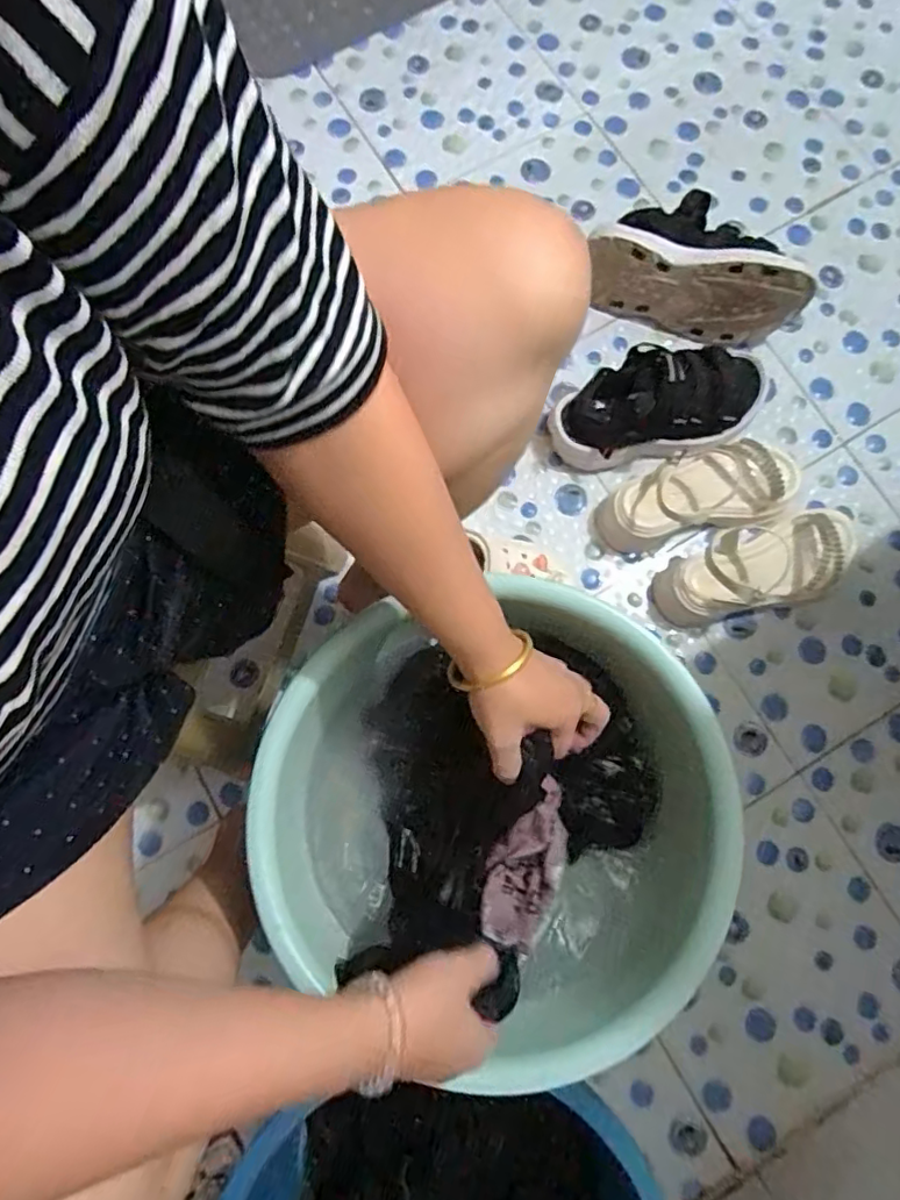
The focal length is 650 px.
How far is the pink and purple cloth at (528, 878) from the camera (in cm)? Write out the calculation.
Edge pixels: (551, 775), (499, 950)
Physical size across the view ~ 13.5 cm
Size in the image = sqrt((551 - 499)**2 + (950 - 775)**2) = 183 px
Depth = focal length * physical size / size in the image = 650 * 13.5 / 183 = 48.0 cm
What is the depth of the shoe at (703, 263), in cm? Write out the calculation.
Edge pixels: (591, 234), (808, 303)
Physical size across the view ~ 29.6 cm
Size in the image = sqrt((808 - 591)**2 + (303 - 234)**2) = 228 px
Depth = focal length * physical size / size in the image = 650 * 29.6 / 228 = 84.4 cm
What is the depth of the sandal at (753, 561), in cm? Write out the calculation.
Edge pixels: (648, 593), (857, 544)
Physical size across the view ~ 25.1 cm
Size in the image = sqrt((857 - 648)**2 + (593 - 544)**2) = 215 px
Depth = focal length * physical size / size in the image = 650 * 25.1 / 215 = 75.9 cm
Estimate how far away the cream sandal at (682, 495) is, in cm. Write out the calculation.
Edge pixels: (591, 526), (797, 466)
Physical size across the view ~ 26.1 cm
Size in the image = sqrt((797 - 591)**2 + (526 - 466)**2) = 215 px
Depth = focal length * physical size / size in the image = 650 * 26.1 / 215 = 78.9 cm
